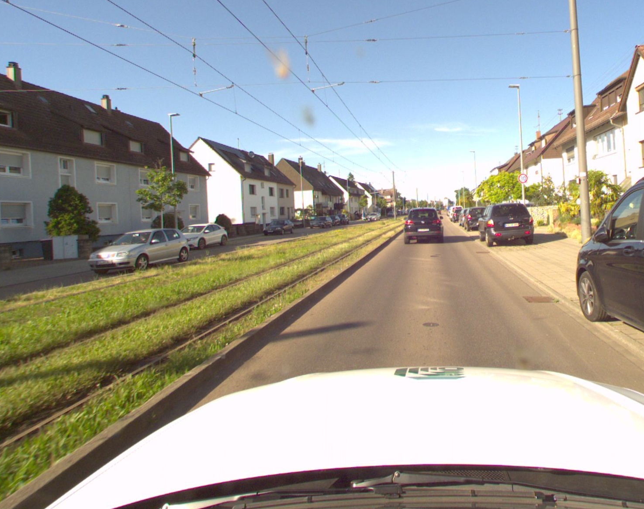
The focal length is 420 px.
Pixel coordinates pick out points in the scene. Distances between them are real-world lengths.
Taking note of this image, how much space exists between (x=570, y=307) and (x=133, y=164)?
35856 mm

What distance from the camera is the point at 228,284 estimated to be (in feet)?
34.7

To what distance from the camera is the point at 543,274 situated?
8.88 meters

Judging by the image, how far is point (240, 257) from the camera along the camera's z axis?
1691cm

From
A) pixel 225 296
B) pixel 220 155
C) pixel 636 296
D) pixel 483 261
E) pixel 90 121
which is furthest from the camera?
pixel 220 155

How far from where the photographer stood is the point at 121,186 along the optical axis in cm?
3560

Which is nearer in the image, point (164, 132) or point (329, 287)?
point (329, 287)

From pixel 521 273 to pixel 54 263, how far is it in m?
21.8

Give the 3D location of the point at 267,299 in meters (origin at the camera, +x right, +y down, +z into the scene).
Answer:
(-0.85, 0.77, 8.09)

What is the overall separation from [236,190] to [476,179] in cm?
2972

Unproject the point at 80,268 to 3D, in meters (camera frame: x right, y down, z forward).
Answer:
(-9.32, 0.42, 20.22)

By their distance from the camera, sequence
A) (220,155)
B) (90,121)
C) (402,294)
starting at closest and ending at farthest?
(402,294)
(90,121)
(220,155)

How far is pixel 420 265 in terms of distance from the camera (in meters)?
11.7

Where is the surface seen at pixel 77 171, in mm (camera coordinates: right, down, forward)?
(-15236, -5564, 31786)

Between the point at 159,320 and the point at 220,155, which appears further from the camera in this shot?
the point at 220,155

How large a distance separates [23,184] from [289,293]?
25806mm

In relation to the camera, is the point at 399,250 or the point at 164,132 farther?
the point at 164,132

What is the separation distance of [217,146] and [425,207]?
43.7 metres

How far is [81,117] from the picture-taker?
120ft

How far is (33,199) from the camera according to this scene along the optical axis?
29001mm

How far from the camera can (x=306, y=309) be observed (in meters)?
7.14

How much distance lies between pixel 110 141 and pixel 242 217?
64.3ft

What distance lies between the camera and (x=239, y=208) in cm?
5441
